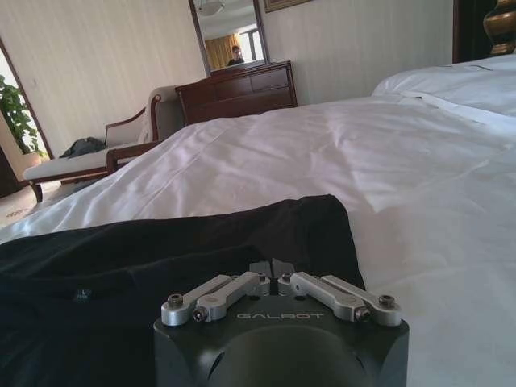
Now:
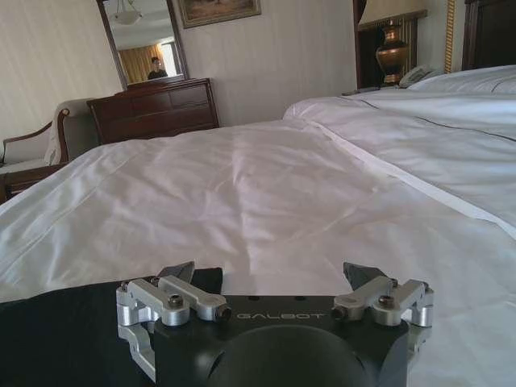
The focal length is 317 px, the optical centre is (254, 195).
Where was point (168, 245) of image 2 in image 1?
[282, 195]
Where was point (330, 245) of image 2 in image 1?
[466, 191]
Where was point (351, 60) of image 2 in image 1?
[447, 34]
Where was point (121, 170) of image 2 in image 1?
[219, 140]
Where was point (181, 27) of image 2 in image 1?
[263, 11]
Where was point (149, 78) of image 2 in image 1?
[230, 65]
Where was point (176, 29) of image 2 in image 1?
[258, 13]
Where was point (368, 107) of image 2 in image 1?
[483, 71]
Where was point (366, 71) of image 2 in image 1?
[465, 45]
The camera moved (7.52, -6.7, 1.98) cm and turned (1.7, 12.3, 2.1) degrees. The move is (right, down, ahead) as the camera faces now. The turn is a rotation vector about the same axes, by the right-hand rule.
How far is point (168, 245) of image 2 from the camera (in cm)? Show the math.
Same point in image 1: (282, 195)
Lens distortion: small
Corrected for the turn = (282, 195) rotated by (-1.7, -12.3, -2.1) degrees = (214, 205)
Shift in x = 214 - 168 = 46 px
Pixels from centre = 214 - 254 = -40 px
Depth = (focal length * move right - pixels from centre * move ahead) / shift = (317 * 7.52 - (-40) * 1.98) / 46 = (2383.84 - (-79.2)) / 46 = 2463.04 / 46 = 53.5 cm
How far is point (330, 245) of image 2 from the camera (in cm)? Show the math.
Same point in image 1: (466, 191)
Lens distortion: small
Corrected for the turn = (466, 191) rotated by (-1.7, -12.3, -2.1) degrees = (379, 195)
Shift in y = 195 - 245 = -50 px
Pixels from centre = 195 - 195 = 0 px
Depth = (focal length * move down - pixels from centre * move ahead) / shift = (317 * (-6.7) - 0 * 1.98) / (-50) = (-2123.9 - 0) / (-50) = -2123.9 / (-50) = 42.5 cm
